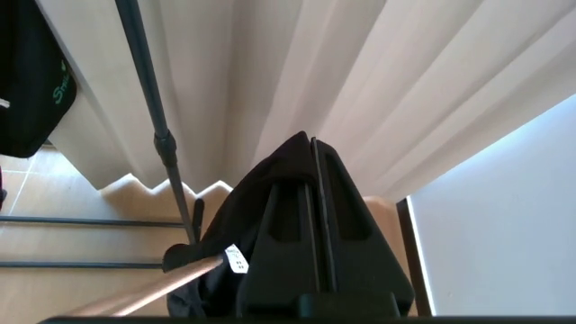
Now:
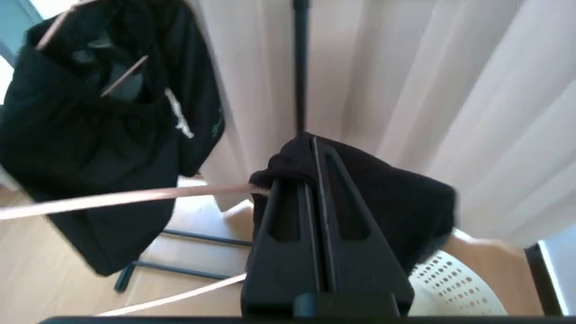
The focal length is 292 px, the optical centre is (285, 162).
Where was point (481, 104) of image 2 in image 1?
[365, 75]
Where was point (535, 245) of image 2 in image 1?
[404, 199]
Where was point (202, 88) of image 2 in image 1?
[21, 37]
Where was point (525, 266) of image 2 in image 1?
[395, 218]
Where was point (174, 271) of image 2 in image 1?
[36, 266]
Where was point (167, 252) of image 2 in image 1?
[23, 245]
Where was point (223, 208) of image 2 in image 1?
[99, 184]
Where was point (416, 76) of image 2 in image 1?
[302, 40]
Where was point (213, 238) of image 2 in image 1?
[92, 221]
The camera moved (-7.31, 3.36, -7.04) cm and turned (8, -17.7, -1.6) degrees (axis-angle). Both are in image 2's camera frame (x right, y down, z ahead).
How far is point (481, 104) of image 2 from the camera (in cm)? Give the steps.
Match in image 1: (365, 75)
Lens distortion: small
Without the rotation = (365, 75) rotated by (-8, 17.7, 1.6) degrees = (472, 113)
Parallax in x = 472 - 481 = -9 px, too small to triangulate
Depth ≈ 72.0 cm
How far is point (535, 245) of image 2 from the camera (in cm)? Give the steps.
Match in image 1: (404, 199)
Lens distortion: too large to triangulate
Depth ≈ 121.6 cm
